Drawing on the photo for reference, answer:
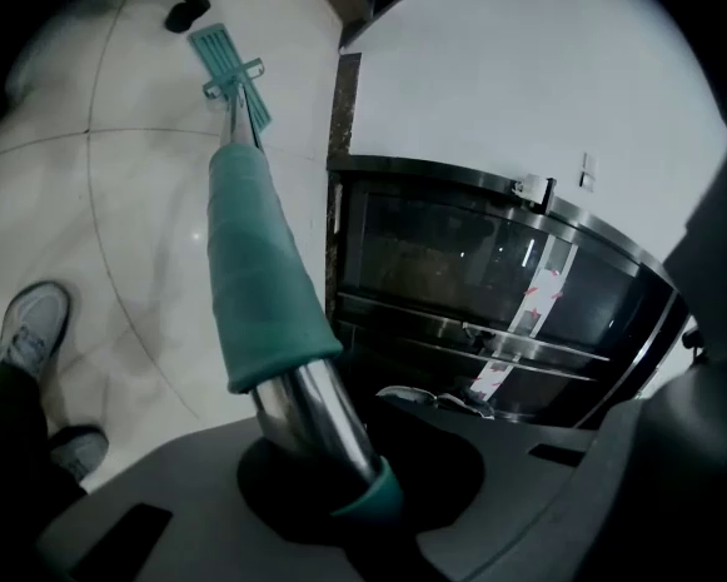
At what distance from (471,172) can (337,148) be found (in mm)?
616

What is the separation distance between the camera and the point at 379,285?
1212 mm

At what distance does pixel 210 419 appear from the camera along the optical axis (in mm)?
414

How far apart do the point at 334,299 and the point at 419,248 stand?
2.136ft

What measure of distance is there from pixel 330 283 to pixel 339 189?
0.57 meters

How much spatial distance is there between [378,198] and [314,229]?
15.53 inches

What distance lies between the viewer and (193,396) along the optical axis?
0.37m

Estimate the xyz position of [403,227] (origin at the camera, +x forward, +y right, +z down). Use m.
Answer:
(1.028, 0.225, -0.360)

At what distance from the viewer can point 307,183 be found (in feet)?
2.51

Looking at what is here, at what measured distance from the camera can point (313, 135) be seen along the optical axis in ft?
2.29

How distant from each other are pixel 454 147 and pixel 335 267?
91.4cm

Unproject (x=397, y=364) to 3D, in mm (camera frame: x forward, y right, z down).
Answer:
(1466, 279, 604)

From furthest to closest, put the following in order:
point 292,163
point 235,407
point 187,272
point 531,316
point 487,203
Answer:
1. point 531,316
2. point 487,203
3. point 292,163
4. point 235,407
5. point 187,272

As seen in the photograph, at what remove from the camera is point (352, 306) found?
4.318ft

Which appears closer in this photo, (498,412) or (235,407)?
(235,407)

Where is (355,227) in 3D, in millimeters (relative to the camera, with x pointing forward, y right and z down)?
(1090, -44, -378)

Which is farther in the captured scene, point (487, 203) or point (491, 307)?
point (491, 307)

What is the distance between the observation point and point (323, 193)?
35.75 inches

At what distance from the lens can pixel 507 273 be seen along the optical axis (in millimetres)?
974

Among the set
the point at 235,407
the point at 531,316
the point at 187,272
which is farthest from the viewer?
the point at 531,316

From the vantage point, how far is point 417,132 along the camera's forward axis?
2.161 feet

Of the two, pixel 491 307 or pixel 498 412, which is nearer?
pixel 491 307

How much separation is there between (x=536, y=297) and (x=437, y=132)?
3.610 feet
